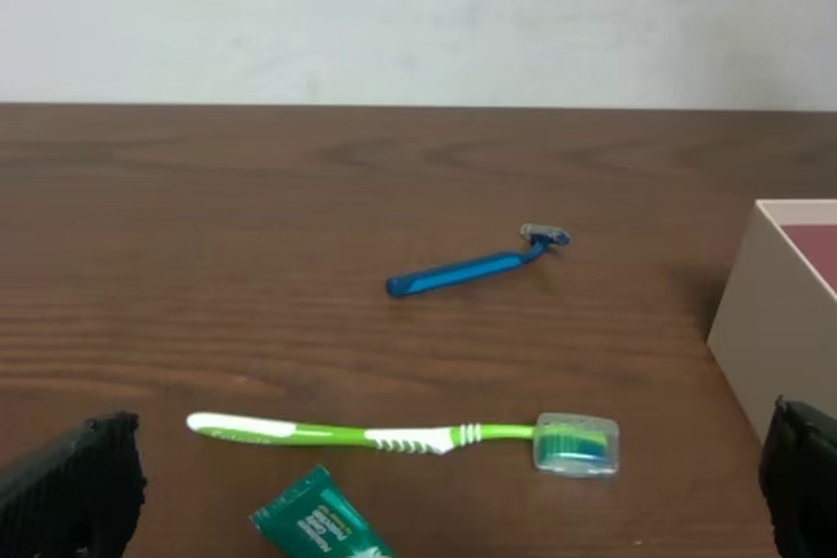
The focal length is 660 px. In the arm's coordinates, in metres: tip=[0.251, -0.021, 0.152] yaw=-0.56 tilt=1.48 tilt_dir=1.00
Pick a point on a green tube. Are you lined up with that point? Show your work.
Green tube: pixel (310, 520)
Going straight down, the gripper lands: below the image
Gap right in the image ≈ -0.039 m
Gap up in the image ≈ 0.088 m
Image right, in the arm's axes = (cos(yaw), sin(yaw)) = (cos(-0.56), sin(-0.56)) = (0.847, -0.531)
Image up, in the arm's axes = (-sin(yaw), cos(yaw)) = (0.531, 0.847)
Move = gap right × image right + gap up × image up = -0.039 × (0.847, -0.531) + 0.088 × (0.531, 0.847) = (0.014, 0.095) m
Goal = tip + move = (0.251, -0.021) + (0.014, 0.095) = (0.265, 0.074) m
Length of the move = √(0.014² + 0.095²) = 0.096 m
Lined up (within 0.02 m)? 0.096 ≥ 0.02, so no
